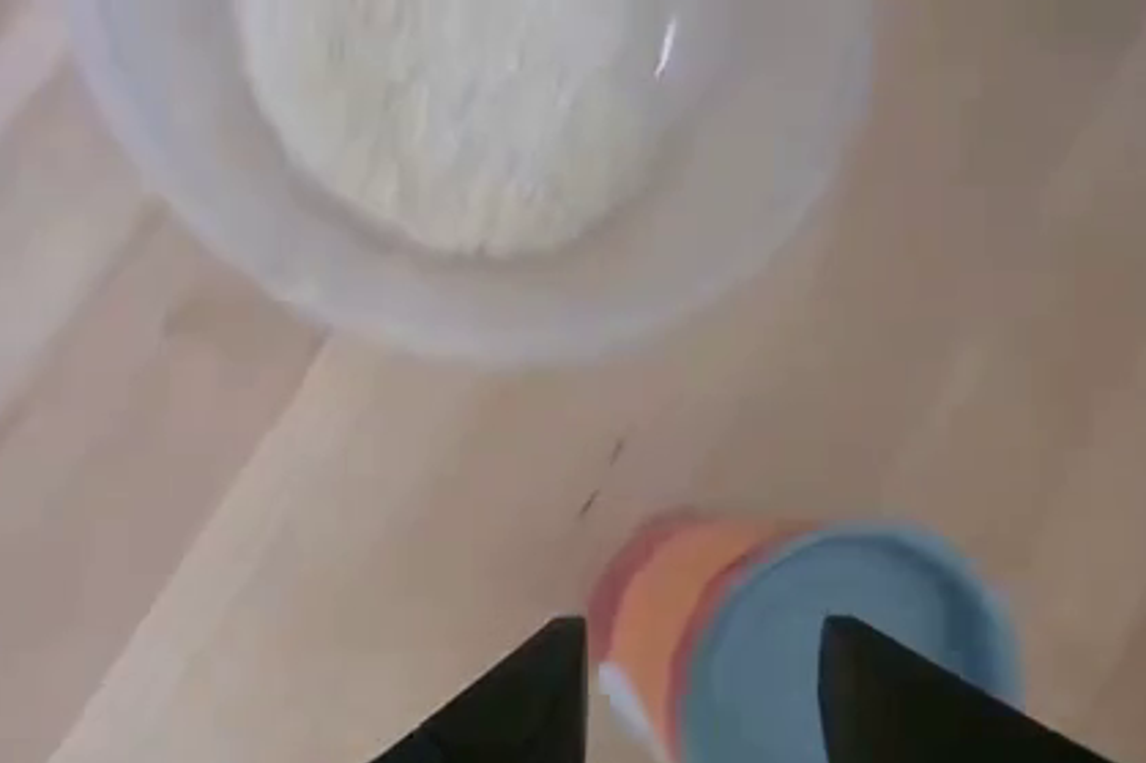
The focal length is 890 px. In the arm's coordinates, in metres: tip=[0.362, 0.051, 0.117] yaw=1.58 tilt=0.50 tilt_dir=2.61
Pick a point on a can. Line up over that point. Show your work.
Can: at (723, 586)
Where the gripper would land: (531, 603)
Offset right in the picture ≈ 0.020 m
Offset up in the picture ≈ 0.006 m
Picture right, in the arm's axes = (cos(yaw), sin(yaw)) = (cos(1.58), sin(1.58)) = (-0.009, 1.000)
Picture up, in the arm's axes = (-sin(yaw), cos(yaw)) = (-1.000, -0.009)
Move = offset right · picture right + offset up · picture up = 0.020 · (-0.009, 1.000) + 0.006 · (-1.000, -0.009) = (-0.006, 0.020) m
New position = tip + move = (0.362, 0.051) + (-0.006, 0.020) = (0.356, 0.071) m
Length of the move = √((-0.006)² + 0.020²) = 0.021 m
Lined up before the move (within 0.02 m)? 0.021 ≥ 0.02, so no
